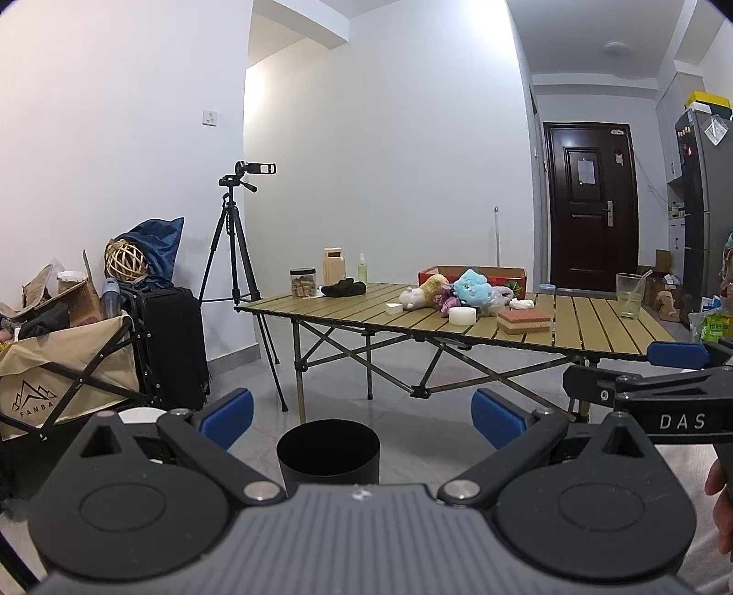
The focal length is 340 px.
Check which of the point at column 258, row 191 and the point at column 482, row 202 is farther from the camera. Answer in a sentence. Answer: The point at column 258, row 191 is farther.
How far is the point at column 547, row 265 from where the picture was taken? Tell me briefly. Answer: Approximately 3.80 m.
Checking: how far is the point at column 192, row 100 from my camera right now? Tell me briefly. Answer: Roughly 1.37 m.
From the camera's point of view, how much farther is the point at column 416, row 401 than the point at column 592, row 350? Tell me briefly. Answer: Around 0.87 m, I think.
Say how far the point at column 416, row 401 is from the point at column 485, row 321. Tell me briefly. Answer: Around 0.74 m, point to point.
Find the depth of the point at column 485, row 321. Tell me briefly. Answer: 0.73 m or so.
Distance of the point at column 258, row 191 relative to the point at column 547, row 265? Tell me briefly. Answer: About 3.47 m apart.
